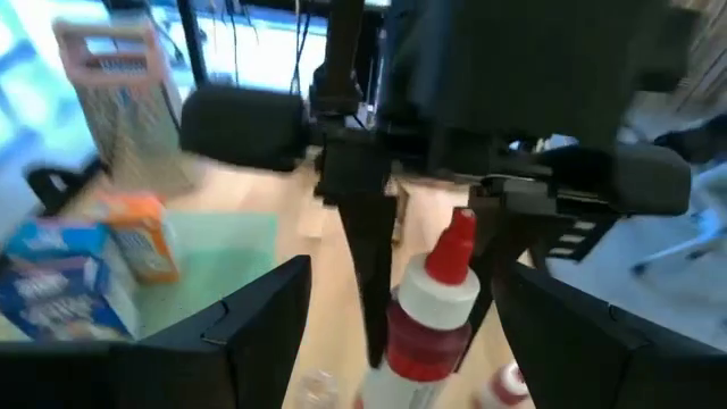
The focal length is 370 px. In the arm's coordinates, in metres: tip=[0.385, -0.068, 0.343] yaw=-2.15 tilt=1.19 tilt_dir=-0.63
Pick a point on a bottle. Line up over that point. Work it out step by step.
Bottle: pixel (426, 307)
Spot straight below the gripper: (376, 351)
Gap right in the picture ≈ 0.013 m
Gap up in the picture ≈ 0.002 m
Picture right, in the arm's axes = (cos(yaw), sin(yaw)) = (cos(-2.15), sin(-2.15)) = (-0.547, -0.837)
Picture up, in the arm's axes = (-sin(yaw), cos(yaw)) = (0.837, -0.547)
Move = gap right × picture right + gap up × picture up = 0.013 × (-0.547, -0.837) + 0.002 × (0.837, -0.547) = (-0.005, -0.012) m
New position = tip + move = (0.385, -0.068) + (-0.005, -0.012) = (0.380, -0.080) m
Distance to move = √((-0.005)² + (-0.012)²) = 0.013 m
Already lined up (within 0.02 m)? 0.013 < 0.02, so yes
